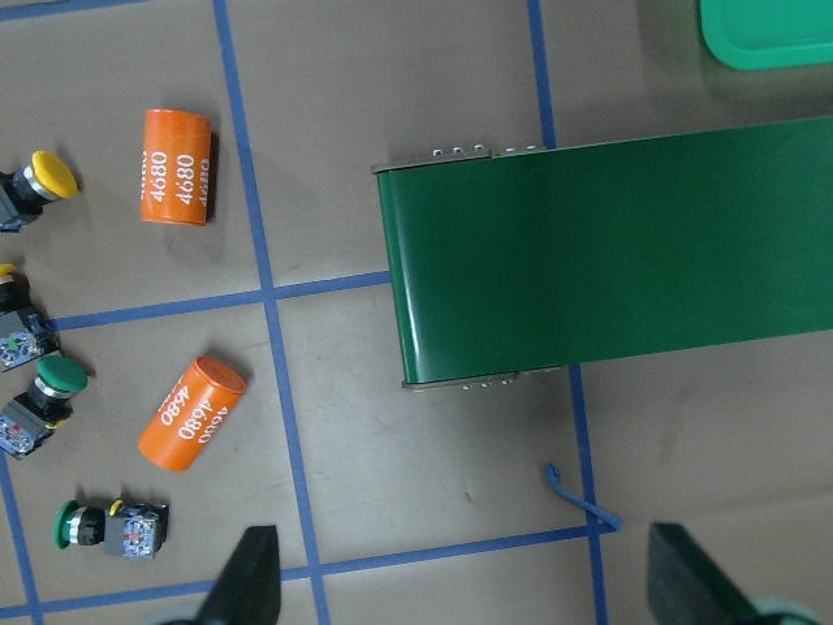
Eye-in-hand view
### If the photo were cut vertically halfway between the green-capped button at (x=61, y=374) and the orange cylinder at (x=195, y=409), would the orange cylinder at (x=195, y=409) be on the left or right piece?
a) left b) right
b)

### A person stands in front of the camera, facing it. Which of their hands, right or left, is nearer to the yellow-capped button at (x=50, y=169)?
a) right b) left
a)

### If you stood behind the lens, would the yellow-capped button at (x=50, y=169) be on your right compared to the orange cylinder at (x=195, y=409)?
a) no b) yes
a)

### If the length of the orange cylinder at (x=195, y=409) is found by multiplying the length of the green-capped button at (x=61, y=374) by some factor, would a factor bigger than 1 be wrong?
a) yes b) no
b)

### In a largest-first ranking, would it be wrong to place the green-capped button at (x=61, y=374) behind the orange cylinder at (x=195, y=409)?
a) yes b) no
b)

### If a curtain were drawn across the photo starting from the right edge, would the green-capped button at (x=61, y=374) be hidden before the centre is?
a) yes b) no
b)

